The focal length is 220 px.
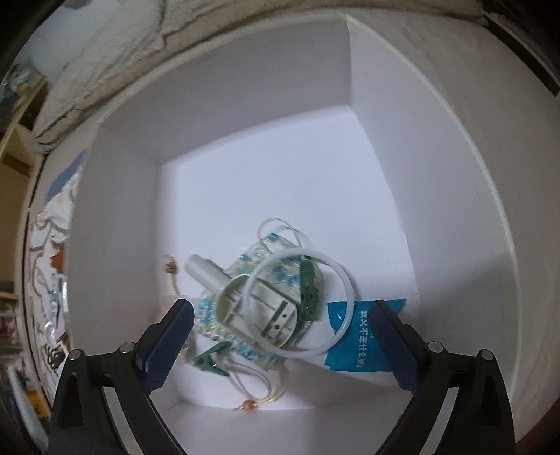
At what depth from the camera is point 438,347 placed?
0.192 ft

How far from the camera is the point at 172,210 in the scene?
0.699 feet

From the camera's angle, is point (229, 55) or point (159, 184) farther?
point (159, 184)

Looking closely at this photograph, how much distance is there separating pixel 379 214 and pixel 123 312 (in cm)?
25.9

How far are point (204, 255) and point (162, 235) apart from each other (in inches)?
2.42

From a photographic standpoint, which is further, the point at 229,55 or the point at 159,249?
the point at 159,249

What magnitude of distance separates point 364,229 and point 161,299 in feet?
0.727

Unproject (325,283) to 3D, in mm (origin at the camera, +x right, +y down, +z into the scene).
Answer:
(39, 40, 179)

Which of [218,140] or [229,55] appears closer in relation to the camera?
[229,55]

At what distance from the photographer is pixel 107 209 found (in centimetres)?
15.6

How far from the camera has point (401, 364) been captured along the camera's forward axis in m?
0.065

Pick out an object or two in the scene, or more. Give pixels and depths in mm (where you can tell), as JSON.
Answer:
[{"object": "blue foil sachet", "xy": [364, 336]}, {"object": "white box", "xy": [437, 168]}, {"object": "pale grey plastic fitting", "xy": [256, 311], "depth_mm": 172}]

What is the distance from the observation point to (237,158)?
0.212 meters

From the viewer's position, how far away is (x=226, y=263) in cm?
19.2

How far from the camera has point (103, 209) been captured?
5.92 inches

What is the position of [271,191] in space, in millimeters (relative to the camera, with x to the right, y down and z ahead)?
(-8, -43, 200)

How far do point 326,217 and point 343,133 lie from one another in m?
0.098

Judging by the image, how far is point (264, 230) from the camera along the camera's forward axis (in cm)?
19.2
